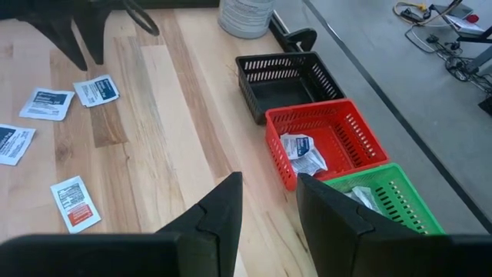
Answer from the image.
In the picture, would the black bin near (286, 79) be moved right or left to get to the white packet near (81, 216)?
left
In the camera image, which side of the hand is the green bin near (402, 206) on: right or left?
right
Thinking about the white packet near (81, 216), would the black bin near (286, 79) need to go farther away from the camera or closer to the camera to end up in the same spot?
closer
If the white packet near (81, 216) were slid to the black bin near (286, 79), which way would it move in the image, down or up?
up
Ignoring left and right, is the green bin near (402, 206) up or down from the black bin near (286, 79) in the picture?
down
